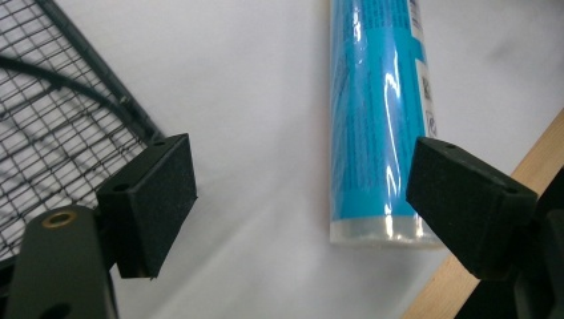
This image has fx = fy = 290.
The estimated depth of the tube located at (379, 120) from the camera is 14.8 centimetres.
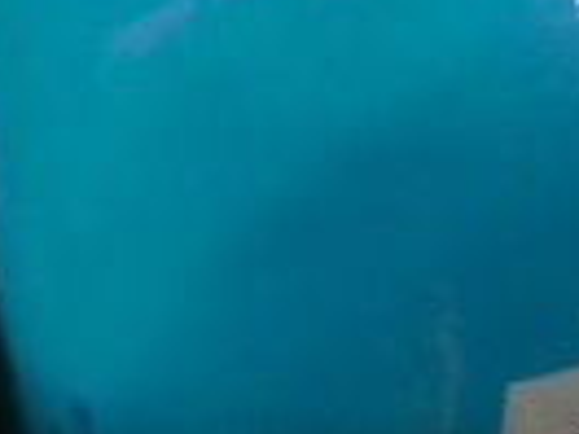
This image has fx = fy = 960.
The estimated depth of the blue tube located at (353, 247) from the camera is 5.9 centimetres.
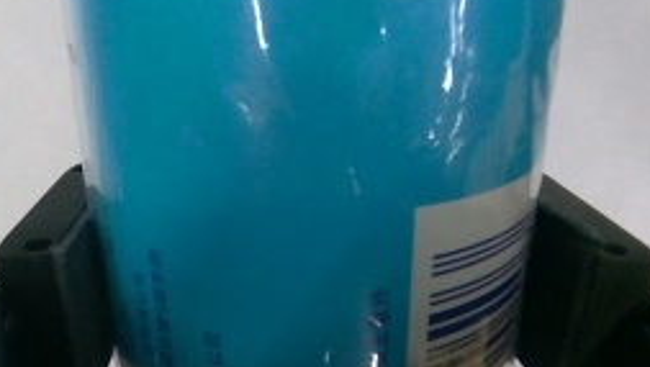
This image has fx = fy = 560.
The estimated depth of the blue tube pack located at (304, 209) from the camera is 6.2 centimetres.
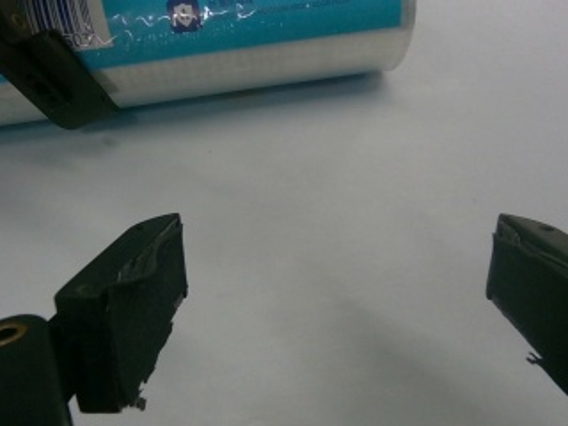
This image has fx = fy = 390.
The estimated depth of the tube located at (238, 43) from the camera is 15.8 centimetres.
